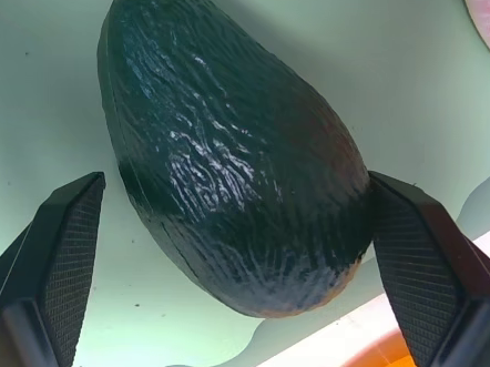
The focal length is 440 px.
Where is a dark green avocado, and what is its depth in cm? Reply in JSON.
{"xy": [230, 183], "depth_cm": 9.7}
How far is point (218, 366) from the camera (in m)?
0.171
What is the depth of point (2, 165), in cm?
12.4
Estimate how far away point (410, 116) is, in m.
0.151
